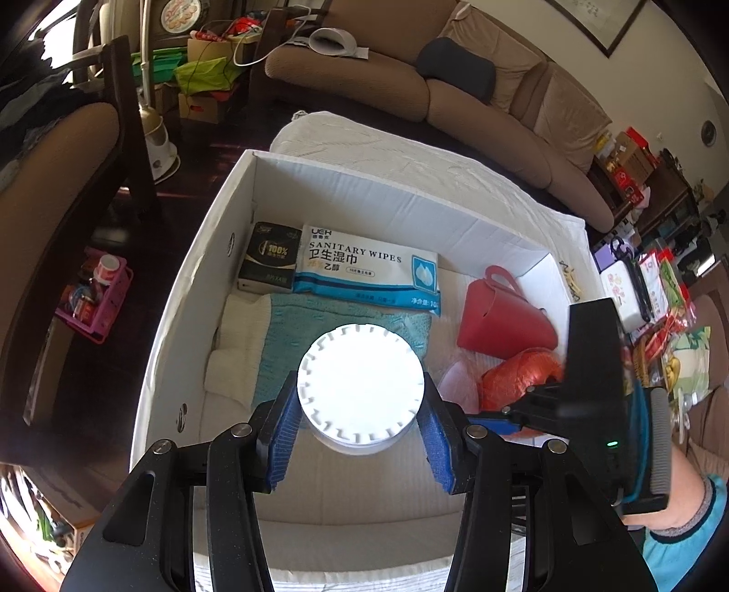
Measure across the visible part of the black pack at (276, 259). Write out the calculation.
Real size ≈ 5.2 cm
Edges: (244, 254), (296, 263)
Size in pixels = √((296 − 244)² + (263 − 254)²) = 53 px
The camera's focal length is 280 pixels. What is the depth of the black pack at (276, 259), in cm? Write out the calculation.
Depth = focal length × real size / size in pixels = 280 × 5.2 / 53 = 27.5 cm
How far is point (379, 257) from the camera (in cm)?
29.7
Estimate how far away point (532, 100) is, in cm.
106.0
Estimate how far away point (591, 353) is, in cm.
9.5
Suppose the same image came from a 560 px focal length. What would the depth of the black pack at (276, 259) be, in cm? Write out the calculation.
Depth = focal length × real size / size in pixels = 560 × 5.2 / 53 = 54.9 cm
